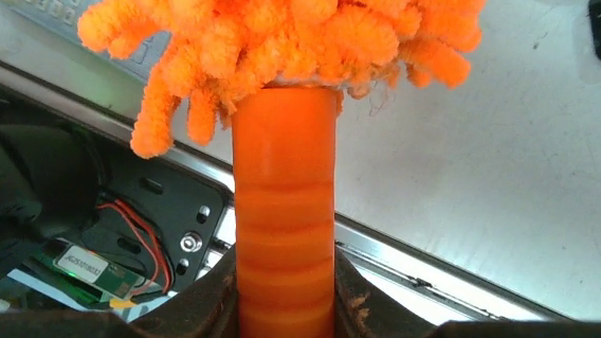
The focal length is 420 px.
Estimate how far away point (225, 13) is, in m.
0.076
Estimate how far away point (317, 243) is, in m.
0.092
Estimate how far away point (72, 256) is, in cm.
25.6
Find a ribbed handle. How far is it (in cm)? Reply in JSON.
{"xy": [281, 125], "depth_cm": 8.5}
